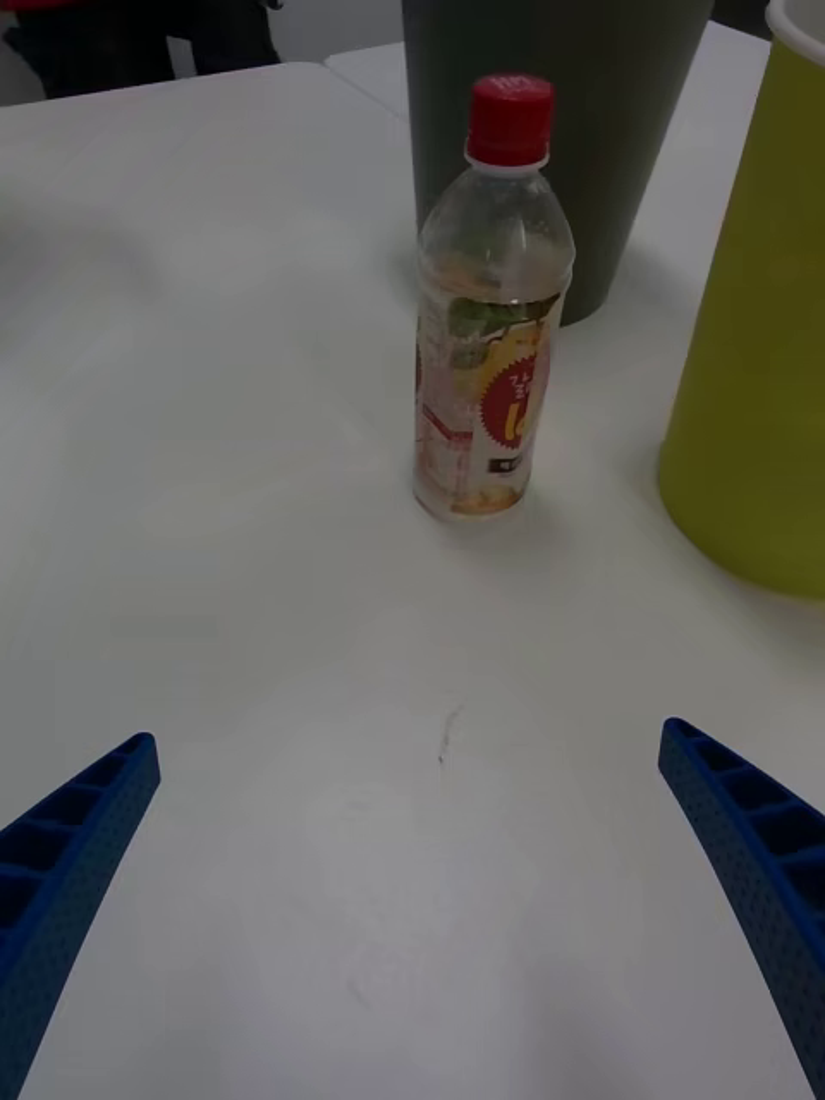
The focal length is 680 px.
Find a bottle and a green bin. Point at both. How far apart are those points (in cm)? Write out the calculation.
Bottle: at (490, 310), depth: about 28.1 cm
Green bin: at (755, 344), depth: about 29.2 cm
Gap across the image: about 11.7 cm
Depth gap = 29.2 - 28.1 = 1.1 cm
Straight-line distance = sqrt(gap across the image^2 + depth gap^2) = sqrt(11.7^2 + 1.1^2) = 11.8 cm
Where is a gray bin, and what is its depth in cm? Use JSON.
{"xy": [602, 146], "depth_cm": 40.5}
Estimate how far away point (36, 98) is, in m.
1.49
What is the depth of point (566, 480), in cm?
41.4
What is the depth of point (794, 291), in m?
0.26
